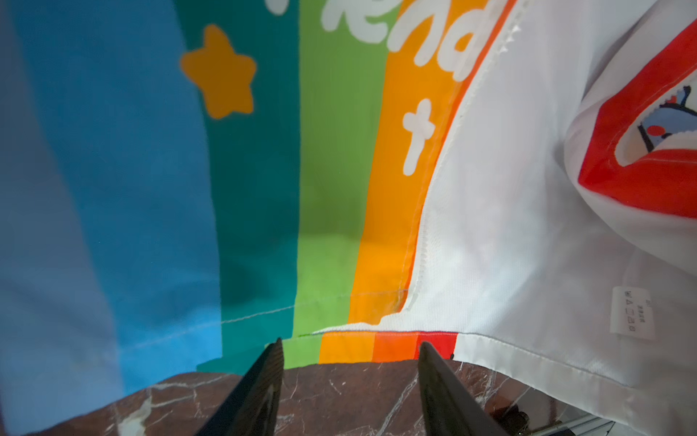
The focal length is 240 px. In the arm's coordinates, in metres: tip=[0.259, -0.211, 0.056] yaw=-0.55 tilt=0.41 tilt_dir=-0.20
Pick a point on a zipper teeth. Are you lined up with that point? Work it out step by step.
Zipper teeth: pixel (504, 38)
Where the gripper would land: (313, 291)
Gap right in the picture ≈ 0.097 m
Gap up in the picture ≈ 0.117 m
Picture right, in the arm's axes = (cos(yaw), sin(yaw)) = (cos(-0.55), sin(-0.55)) = (0.853, -0.523)
Picture up, in the arm's axes = (-sin(yaw), cos(yaw)) = (0.523, 0.853)
Move = gap right × picture right + gap up × picture up = 0.097 × (0.853, -0.523) + 0.117 × (0.523, 0.853) = (0.144, 0.049) m
Target = tip + move = (0.259, -0.211) + (0.144, 0.049) = (0.403, -0.162) m
Distance to move = √(0.144² + 0.049²) = 0.152 m
Lined up (within 0.02 m)? 0.152 ≥ 0.02, so no
